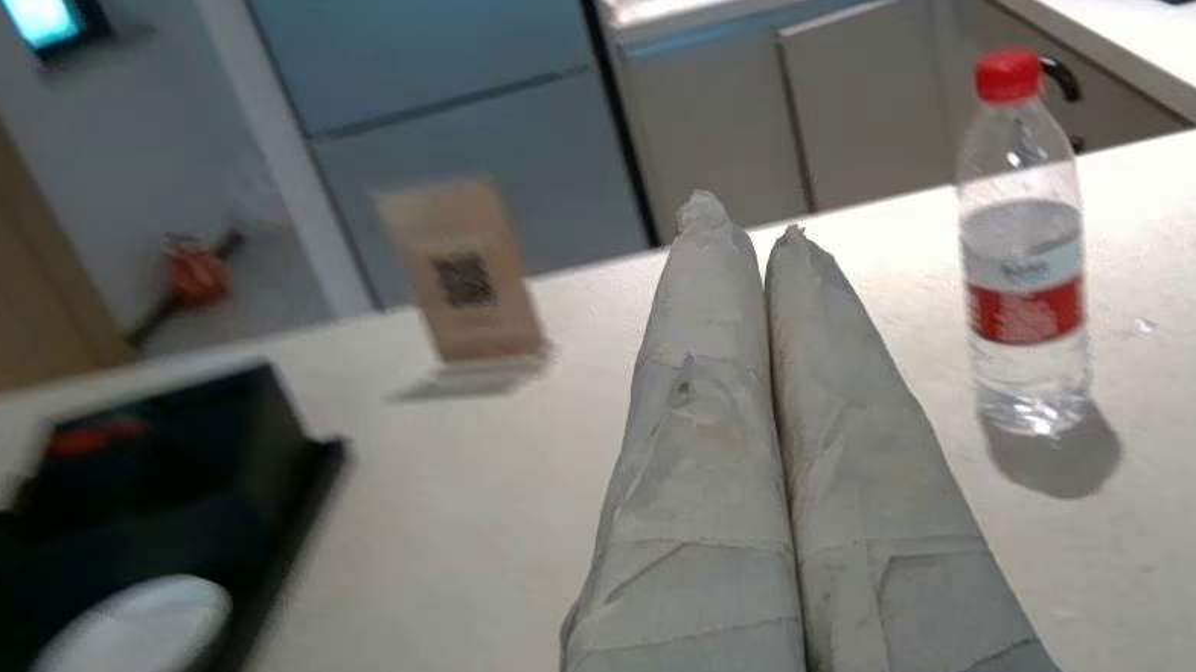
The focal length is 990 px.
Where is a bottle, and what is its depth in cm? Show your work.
Pixel: (1027, 253)
Edges: (1013, 51), (1029, 436)
Span in the image = √((1029 − 1013)² + (436 − 51)²) = 385 px
True span ≈ 21.5 cm
Depth = focal length × true span / span in the image = 990 × 21.5 / 385 = 55.3 cm
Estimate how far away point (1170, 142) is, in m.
0.852
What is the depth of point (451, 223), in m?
0.745
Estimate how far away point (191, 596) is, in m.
0.602
